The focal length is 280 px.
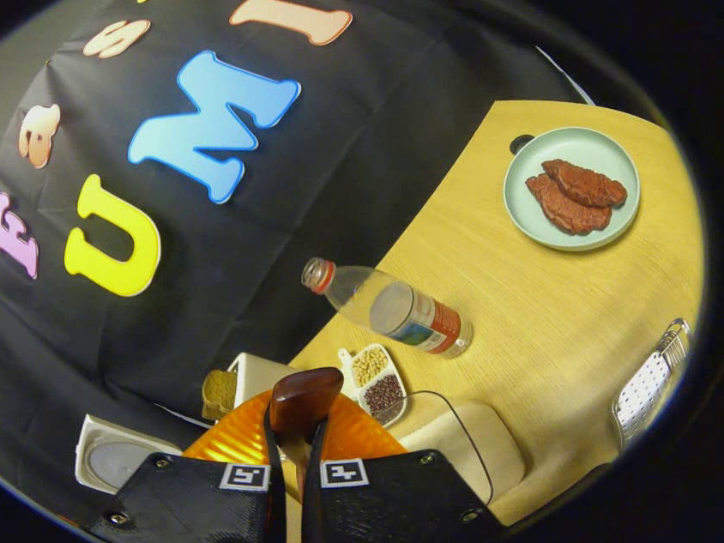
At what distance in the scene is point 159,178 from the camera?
47.0 centimetres

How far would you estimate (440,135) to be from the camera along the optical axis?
540mm

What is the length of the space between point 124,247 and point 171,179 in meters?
0.243

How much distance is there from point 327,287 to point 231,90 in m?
0.542

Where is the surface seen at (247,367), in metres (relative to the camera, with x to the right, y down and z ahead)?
(-0.182, 0.184, 0.408)

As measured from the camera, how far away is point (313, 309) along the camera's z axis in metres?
0.685

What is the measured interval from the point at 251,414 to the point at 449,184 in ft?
1.714

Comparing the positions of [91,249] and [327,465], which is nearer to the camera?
[327,465]

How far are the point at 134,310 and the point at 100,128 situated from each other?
0.583 m

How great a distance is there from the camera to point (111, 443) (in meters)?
0.249

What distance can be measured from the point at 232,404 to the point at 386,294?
1.040 feet

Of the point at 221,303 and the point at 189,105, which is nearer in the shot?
the point at 189,105

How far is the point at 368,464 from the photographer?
2.63 inches

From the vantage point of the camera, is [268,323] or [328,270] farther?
[268,323]

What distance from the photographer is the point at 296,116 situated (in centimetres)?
48.1

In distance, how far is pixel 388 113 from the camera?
0.504 meters

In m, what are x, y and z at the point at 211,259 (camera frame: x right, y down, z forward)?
(-0.348, -0.032, 0.580)

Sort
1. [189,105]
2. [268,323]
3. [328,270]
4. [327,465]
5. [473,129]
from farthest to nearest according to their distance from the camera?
[268,323], [473,129], [189,105], [328,270], [327,465]

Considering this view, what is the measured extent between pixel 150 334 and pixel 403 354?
686 millimetres

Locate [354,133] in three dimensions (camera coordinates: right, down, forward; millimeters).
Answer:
(1, -325, 518)

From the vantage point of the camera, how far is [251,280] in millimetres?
624

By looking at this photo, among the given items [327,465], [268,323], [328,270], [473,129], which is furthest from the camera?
[268,323]

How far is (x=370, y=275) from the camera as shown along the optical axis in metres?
0.248
